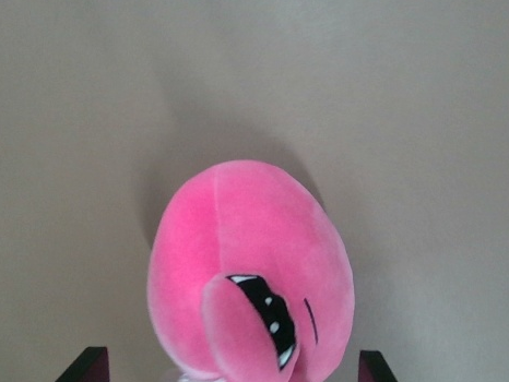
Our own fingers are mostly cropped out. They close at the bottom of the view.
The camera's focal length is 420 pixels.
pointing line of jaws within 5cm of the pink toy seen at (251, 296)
Yes.
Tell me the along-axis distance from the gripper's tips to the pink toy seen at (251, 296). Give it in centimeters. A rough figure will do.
Around 4cm to go.
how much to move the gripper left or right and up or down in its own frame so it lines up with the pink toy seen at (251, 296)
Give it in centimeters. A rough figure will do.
It's 1cm right and 2cm up in the gripper's frame.
